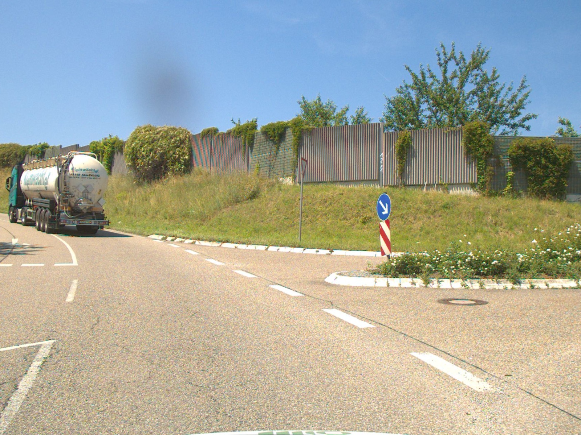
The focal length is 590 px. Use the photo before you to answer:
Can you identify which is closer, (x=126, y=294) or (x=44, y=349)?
(x=44, y=349)

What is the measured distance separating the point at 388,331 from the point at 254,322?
1834 millimetres

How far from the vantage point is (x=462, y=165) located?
28760 mm

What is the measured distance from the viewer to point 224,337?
718cm

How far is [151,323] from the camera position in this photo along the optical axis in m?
7.99

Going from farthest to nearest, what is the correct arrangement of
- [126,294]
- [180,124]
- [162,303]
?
[180,124] > [126,294] > [162,303]

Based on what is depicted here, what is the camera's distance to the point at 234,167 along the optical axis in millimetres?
38357

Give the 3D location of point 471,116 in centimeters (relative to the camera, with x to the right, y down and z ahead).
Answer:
(996, -527, 3248)

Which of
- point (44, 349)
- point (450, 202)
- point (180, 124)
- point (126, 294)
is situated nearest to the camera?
point (44, 349)

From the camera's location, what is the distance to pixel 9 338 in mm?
7013

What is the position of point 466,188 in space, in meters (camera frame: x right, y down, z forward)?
(8.50, -1.35, 28.67)

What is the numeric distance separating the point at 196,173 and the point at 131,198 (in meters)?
6.52

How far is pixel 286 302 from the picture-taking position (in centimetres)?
978

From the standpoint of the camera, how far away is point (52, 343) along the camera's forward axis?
22.0 ft

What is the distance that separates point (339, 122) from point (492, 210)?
46.9ft

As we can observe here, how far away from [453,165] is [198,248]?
14421 millimetres

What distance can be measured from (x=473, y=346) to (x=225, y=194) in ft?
87.5

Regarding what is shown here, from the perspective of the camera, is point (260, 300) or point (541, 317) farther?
point (260, 300)

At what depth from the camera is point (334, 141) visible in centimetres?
3201

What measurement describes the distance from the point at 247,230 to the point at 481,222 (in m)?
10.5

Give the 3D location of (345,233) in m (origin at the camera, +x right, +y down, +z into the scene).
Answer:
(2.36, 0.65, 25.17)

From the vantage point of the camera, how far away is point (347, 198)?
28331 mm
